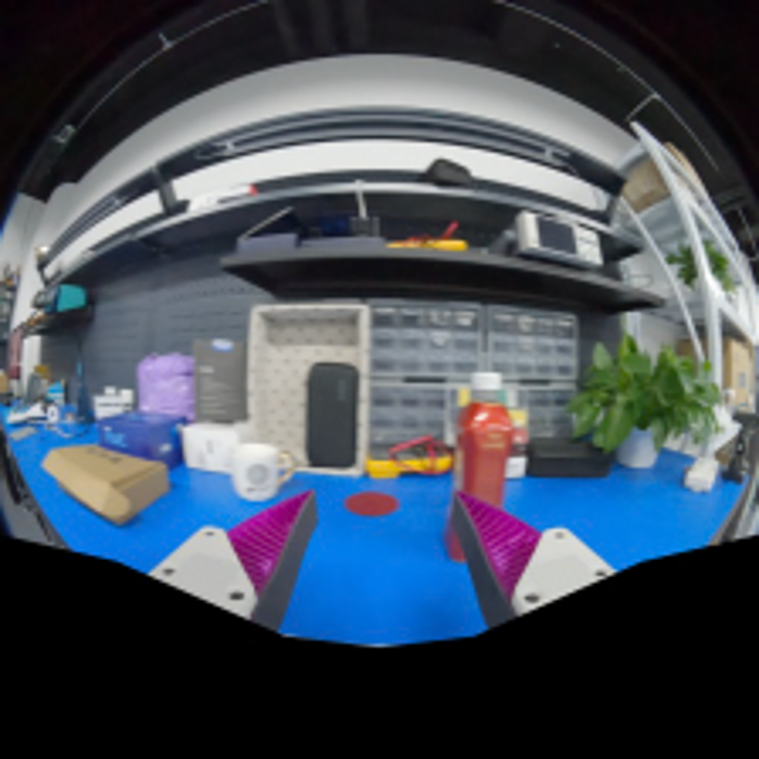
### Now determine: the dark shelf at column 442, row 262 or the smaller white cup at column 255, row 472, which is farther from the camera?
The dark shelf

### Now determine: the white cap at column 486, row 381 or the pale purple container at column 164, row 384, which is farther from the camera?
The pale purple container

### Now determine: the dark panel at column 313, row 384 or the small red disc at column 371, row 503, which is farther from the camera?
The dark panel

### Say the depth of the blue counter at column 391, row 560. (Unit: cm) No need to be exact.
Around 30 cm

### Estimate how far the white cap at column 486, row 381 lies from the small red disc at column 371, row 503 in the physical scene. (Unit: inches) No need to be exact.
Around 12 in

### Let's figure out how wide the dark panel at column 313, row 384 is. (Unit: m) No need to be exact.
Around 0.11 m

